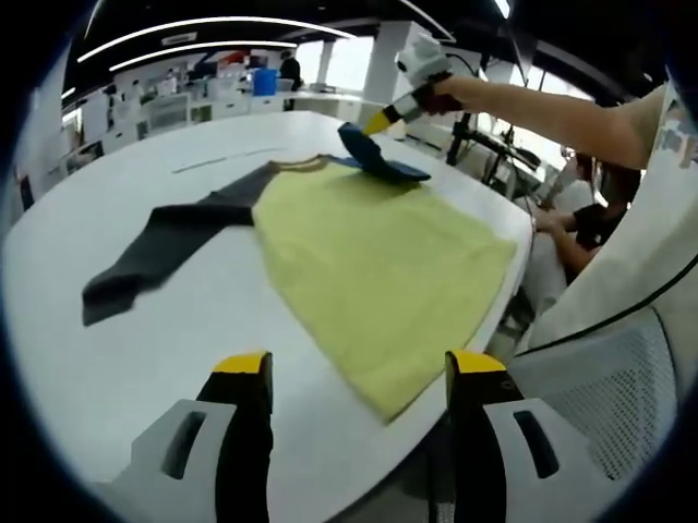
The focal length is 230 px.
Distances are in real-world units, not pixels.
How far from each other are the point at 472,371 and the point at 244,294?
191 mm

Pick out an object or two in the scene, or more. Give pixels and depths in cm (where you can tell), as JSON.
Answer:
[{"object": "white table", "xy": [131, 361]}, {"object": "lifted blue sleeve", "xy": [371, 158], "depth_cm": 38.4}, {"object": "garment", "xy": [371, 262], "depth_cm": 25.9}]

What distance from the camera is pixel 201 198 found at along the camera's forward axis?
0.291 m

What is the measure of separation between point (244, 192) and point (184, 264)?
0.157 m

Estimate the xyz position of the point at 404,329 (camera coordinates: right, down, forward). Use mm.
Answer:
(42, 67, 201)

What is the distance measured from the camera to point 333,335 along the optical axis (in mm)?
183

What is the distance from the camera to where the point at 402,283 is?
0.797 feet

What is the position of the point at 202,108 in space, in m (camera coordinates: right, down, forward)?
(-1.601, -1.519, 1.605)

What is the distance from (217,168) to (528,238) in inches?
26.46

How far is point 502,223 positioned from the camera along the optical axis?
42.3cm

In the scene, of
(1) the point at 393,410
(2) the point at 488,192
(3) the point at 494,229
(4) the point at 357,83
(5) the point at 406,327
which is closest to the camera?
(1) the point at 393,410

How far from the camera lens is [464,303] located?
23.9cm

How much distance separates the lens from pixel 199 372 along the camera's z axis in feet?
0.425

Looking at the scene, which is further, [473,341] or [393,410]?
[473,341]

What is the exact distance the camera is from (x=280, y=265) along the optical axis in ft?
0.741

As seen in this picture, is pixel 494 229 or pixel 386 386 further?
pixel 494 229

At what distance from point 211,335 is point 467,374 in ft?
0.604

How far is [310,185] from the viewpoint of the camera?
360 millimetres
